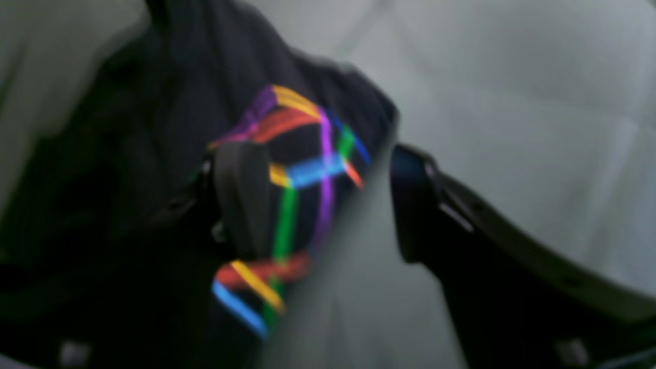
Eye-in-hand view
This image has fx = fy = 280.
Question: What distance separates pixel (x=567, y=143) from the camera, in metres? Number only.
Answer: 0.226

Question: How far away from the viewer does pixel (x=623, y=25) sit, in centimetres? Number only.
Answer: 25.9

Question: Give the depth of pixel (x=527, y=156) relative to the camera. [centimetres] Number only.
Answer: 22.1

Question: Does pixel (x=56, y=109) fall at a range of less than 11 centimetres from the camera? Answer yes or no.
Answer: No.

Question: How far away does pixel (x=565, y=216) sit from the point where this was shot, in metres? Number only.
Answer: 0.205

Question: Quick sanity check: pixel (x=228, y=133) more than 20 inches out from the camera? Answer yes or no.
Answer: No.

